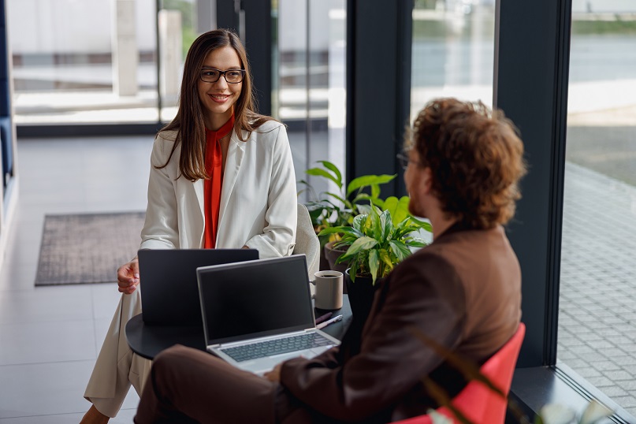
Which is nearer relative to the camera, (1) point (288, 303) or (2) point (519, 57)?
(1) point (288, 303)

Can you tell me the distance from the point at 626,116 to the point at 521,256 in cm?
69

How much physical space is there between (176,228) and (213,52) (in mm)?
622

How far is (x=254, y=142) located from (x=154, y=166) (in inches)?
14.2

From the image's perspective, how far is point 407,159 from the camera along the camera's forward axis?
190 cm

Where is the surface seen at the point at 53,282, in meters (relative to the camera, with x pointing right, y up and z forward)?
(-1.61, -0.43, 5.04)

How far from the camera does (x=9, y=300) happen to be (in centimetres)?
471

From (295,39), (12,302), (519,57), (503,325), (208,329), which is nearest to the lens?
(503,325)

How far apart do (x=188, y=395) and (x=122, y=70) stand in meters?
10.6

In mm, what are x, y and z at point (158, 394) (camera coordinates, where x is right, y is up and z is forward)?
(-379, -432, 1959)

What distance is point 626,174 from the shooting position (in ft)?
8.39

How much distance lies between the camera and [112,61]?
1190cm

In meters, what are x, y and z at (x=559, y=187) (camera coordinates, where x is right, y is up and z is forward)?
(0.87, 0.09, 2.98)

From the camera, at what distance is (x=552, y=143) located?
2936 mm

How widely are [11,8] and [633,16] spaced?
34.9ft

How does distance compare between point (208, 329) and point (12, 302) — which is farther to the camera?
point (12, 302)

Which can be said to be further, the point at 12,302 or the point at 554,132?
the point at 12,302

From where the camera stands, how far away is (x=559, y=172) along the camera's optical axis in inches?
117

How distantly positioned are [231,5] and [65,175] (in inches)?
130

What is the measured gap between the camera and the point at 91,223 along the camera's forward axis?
6730 mm

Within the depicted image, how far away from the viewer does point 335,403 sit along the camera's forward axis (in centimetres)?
171

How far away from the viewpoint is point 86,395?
2.85 metres

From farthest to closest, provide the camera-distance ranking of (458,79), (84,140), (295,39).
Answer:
(84,140) → (295,39) → (458,79)
